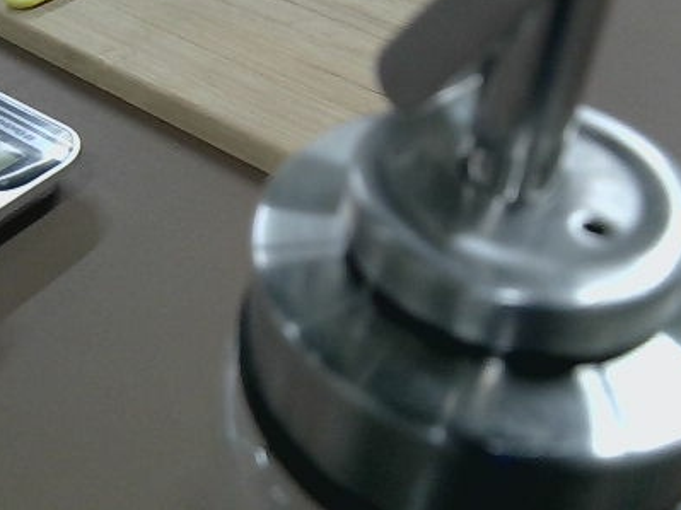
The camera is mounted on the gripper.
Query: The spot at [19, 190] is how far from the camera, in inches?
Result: Roughly 11.5 inches.
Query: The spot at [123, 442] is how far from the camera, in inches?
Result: Roughly 9.6 inches.
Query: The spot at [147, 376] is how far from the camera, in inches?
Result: Roughly 10.3 inches.
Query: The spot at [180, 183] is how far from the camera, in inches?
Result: Roughly 13.2 inches.
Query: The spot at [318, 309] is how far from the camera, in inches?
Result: Roughly 4.9 inches.
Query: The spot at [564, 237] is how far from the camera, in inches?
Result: Roughly 4.7 inches.
